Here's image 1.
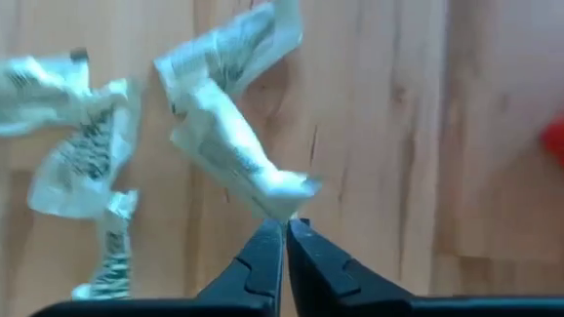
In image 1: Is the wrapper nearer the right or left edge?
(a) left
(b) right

(a) left

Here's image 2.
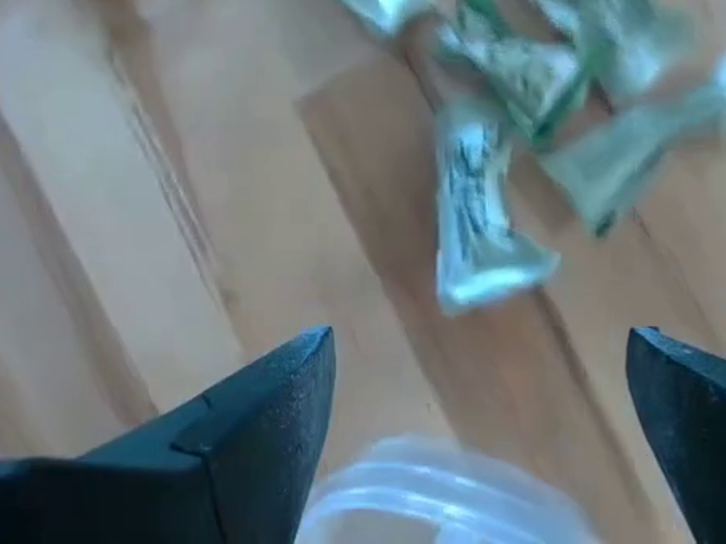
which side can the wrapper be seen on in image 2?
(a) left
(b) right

(b) right

